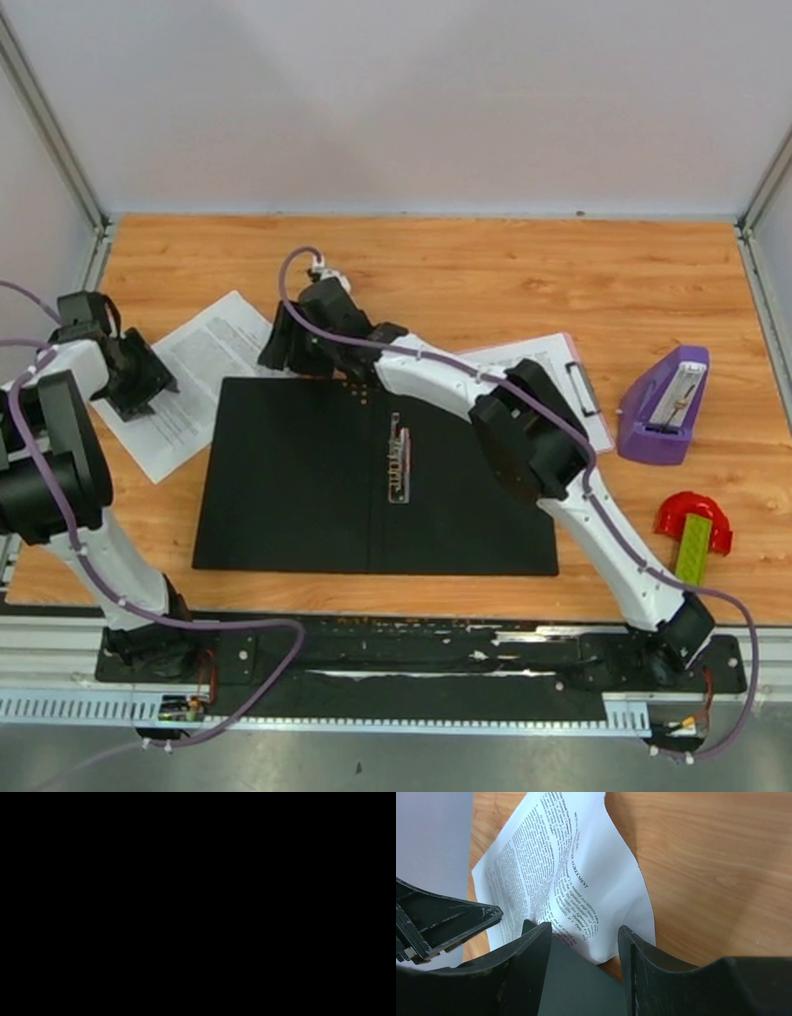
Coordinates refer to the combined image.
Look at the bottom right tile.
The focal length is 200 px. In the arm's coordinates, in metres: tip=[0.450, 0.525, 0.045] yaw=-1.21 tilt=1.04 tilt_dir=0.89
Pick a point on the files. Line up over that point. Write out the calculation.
Files: at (583, 871)
Going straight down, the gripper lands at: (600, 924)
Gap right in the picture ≈ -0.011 m
Gap up in the picture ≈ 0.044 m
Picture right, in the arm's axes = (cos(yaw), sin(yaw)) = (cos(-1.21), sin(-1.21)) = (0.353, -0.936)
Picture up, in the arm's axes = (-sin(yaw), cos(yaw)) = (0.936, 0.353)
Move = gap right × picture right + gap up × picture up = -0.011 × (0.353, -0.936) + 0.044 × (0.936, 0.353) = (0.037, 0.026) m
Target = tip + move = (0.450, 0.525) + (0.037, 0.026) = (0.487, 0.551) m
Distance to move = √(0.037² + 0.026²) = 0.045 m
Lined up to begin with (within 0.02 m)? 0.045 ≥ 0.02, so no
